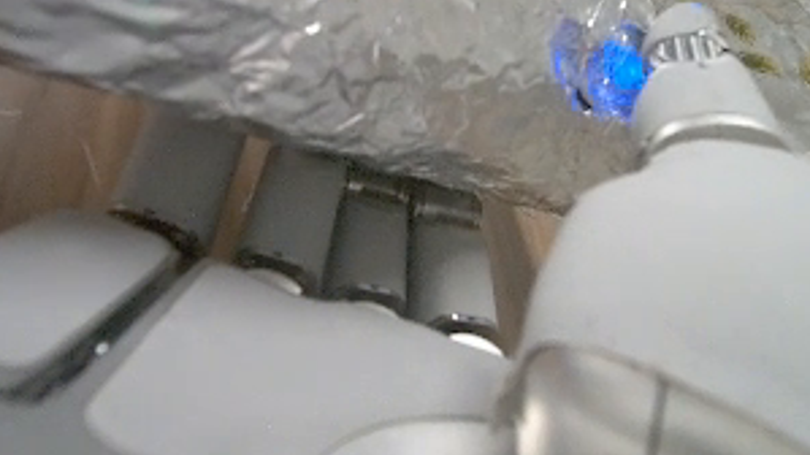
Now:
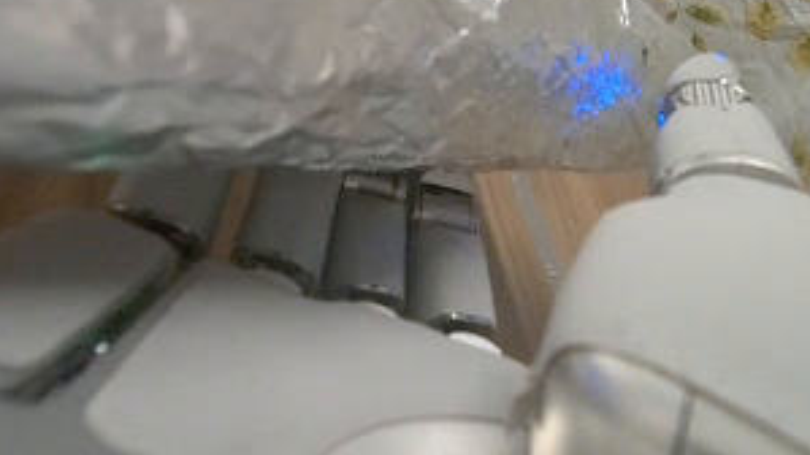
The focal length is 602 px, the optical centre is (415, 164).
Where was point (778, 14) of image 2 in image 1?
out of view
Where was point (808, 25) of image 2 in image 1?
out of view
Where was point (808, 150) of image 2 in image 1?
out of view
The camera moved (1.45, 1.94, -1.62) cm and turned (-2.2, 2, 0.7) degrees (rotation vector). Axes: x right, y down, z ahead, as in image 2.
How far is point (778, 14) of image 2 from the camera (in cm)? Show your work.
Same point in image 1: out of view, so can't triangulate
Depth ~ 51.2 cm
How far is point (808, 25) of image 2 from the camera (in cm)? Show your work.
Same point in image 1: out of view, so can't triangulate
Depth ~ 49.3 cm
